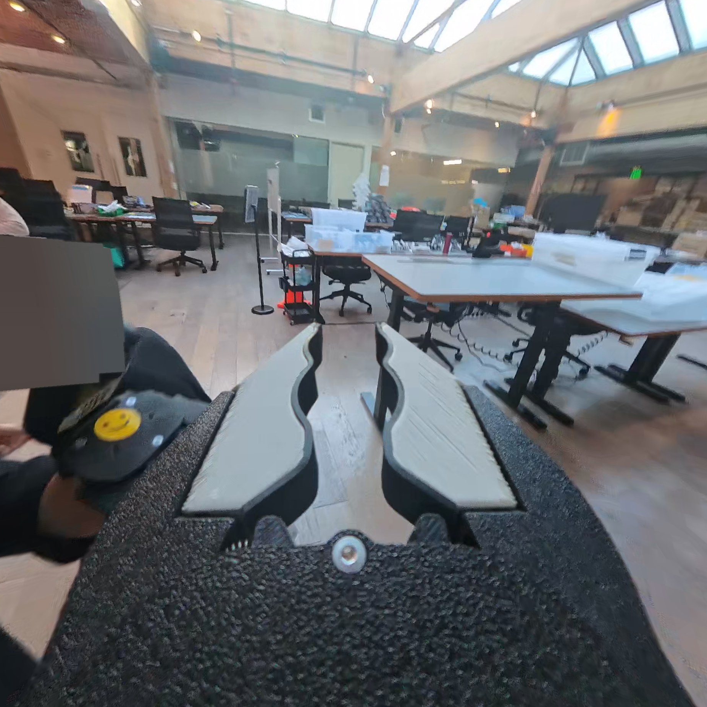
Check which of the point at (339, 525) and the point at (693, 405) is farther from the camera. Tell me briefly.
Farther: the point at (693, 405)
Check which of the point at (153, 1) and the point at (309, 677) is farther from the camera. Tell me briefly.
Farther: the point at (153, 1)
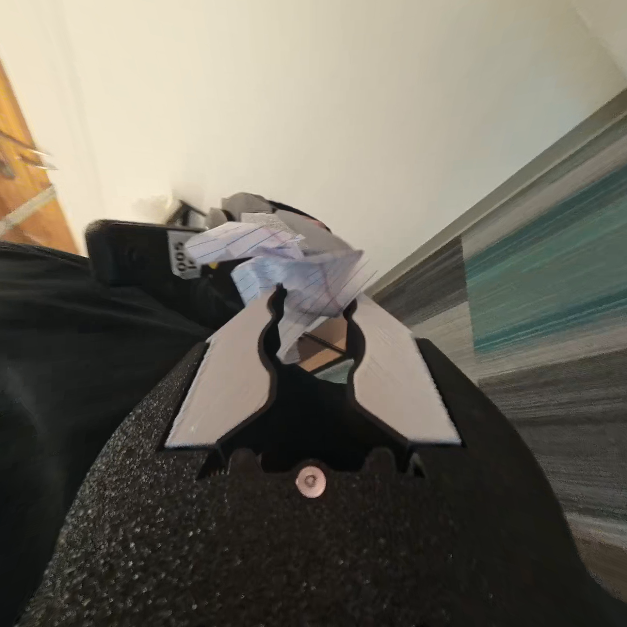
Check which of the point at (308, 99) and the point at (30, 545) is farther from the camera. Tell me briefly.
Farther: the point at (308, 99)
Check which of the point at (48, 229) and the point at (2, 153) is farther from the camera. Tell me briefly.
Farther: the point at (48, 229)
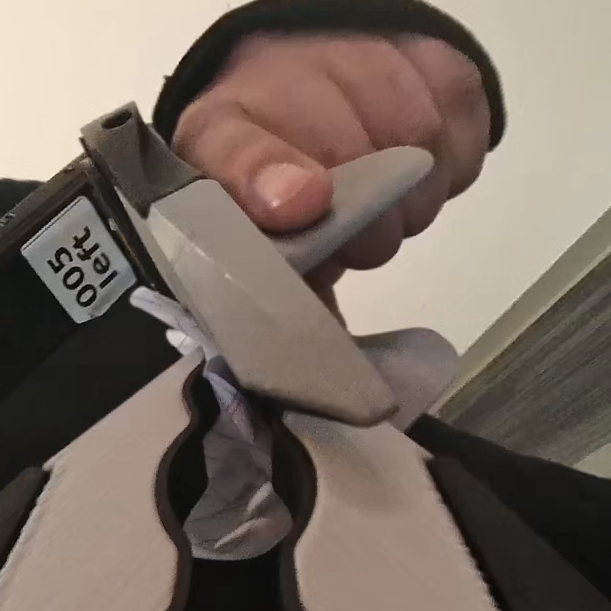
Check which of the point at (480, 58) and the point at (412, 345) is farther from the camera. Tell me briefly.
Farther: the point at (480, 58)
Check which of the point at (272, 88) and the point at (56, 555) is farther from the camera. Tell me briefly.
Farther: the point at (272, 88)
